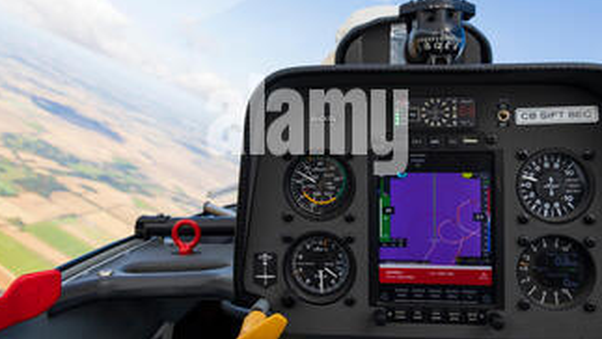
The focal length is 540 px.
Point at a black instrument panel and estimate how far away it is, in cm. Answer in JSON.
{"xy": [457, 211], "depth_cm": 45.4}
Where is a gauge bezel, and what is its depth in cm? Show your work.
Pixel: (586, 194)
Endpoints: (519, 166), (591, 203)
Apparent span = sqrt((591 - 519)^2 + (203 - 166)^2) = 81 px
Actual span ≈ 6.7 cm
Depth = focal length * actual span / apparent span = 540 * 6.7 / 81 = 44.7 cm
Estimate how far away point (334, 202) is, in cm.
46.6
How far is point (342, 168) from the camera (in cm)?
46.7
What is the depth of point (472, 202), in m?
0.454
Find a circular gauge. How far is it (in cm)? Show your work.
Pixel: (556, 272)
Endpoints: (519, 267), (593, 276)
Apparent span = sqrt((593 - 519)^2 + (276 - 267)^2) = 75 px
Actual span ≈ 6.2 cm
Depth = focal length * actual span / apparent span = 540 * 6.2 / 75 = 44.6 cm
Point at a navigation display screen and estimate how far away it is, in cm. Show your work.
Pixel: (437, 231)
Endpoints: (431, 298), (442, 157)
Apparent span = sqrt((442 - 431)^2 + (298 - 157)^2) = 141 px
Actual span ≈ 12.0 cm
Depth = focal length * actual span / apparent span = 540 * 12.0 / 141 = 46.0 cm
